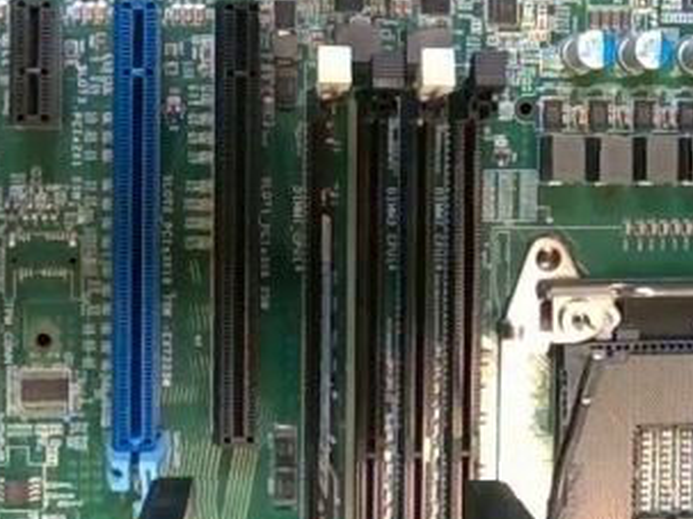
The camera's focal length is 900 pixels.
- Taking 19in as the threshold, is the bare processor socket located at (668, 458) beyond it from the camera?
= no
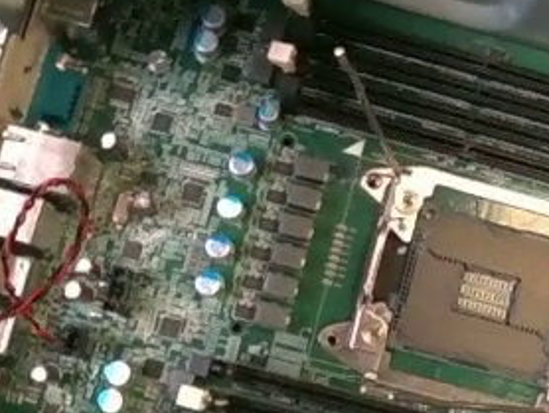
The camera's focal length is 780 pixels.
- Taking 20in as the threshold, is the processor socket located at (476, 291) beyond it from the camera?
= no
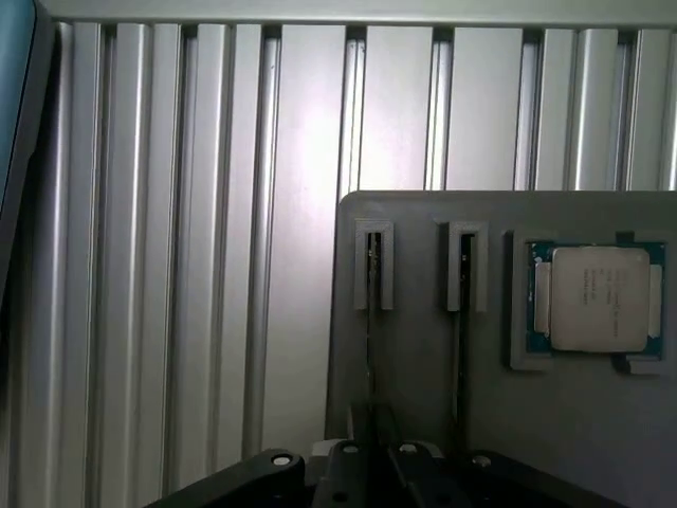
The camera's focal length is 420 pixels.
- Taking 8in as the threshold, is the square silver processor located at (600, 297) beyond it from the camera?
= no
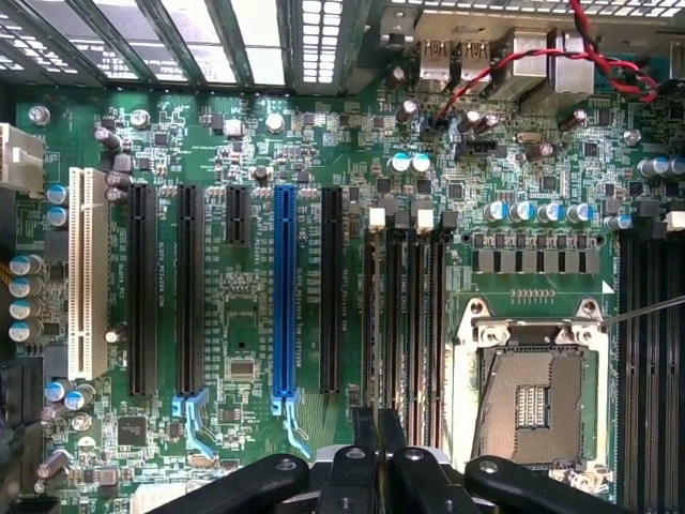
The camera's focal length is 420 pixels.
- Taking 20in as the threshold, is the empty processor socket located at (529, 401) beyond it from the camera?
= no
